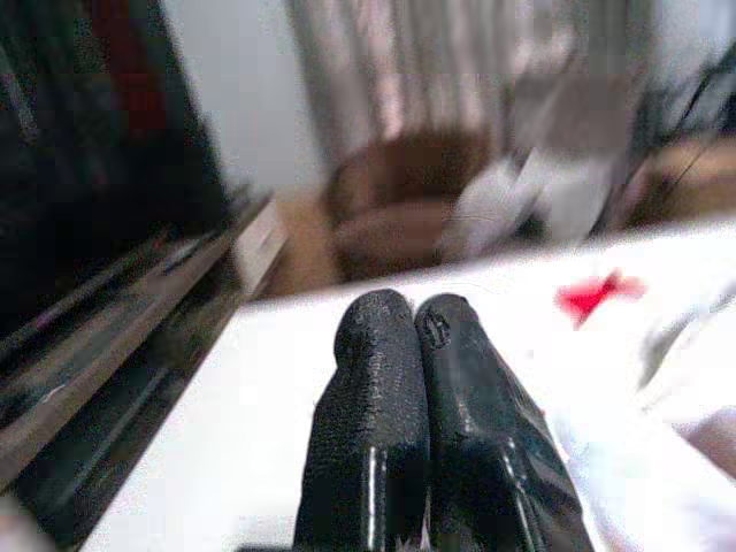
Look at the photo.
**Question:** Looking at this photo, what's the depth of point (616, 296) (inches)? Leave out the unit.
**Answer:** 19.4

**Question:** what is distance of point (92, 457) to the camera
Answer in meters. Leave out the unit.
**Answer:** 0.851

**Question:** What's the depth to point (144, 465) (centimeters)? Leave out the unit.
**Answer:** 46.7

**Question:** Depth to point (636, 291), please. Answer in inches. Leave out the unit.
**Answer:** 19.4

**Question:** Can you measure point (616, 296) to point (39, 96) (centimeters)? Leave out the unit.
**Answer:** 114.4

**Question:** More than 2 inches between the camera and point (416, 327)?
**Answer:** Yes.

